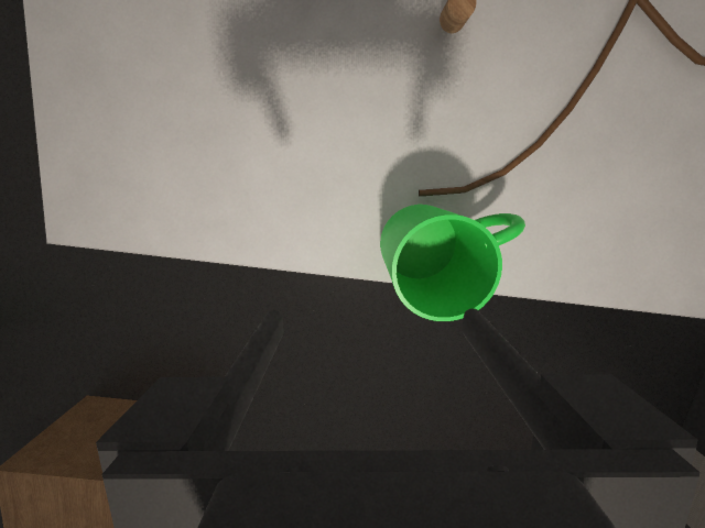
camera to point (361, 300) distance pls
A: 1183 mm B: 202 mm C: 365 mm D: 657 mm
A: 1183 mm
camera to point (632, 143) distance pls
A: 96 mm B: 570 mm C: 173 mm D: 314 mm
D: 314 mm
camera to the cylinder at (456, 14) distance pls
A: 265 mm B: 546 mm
A: 265 mm
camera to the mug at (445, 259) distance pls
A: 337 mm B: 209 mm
A: 337 mm
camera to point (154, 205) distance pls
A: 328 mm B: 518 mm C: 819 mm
A: 328 mm
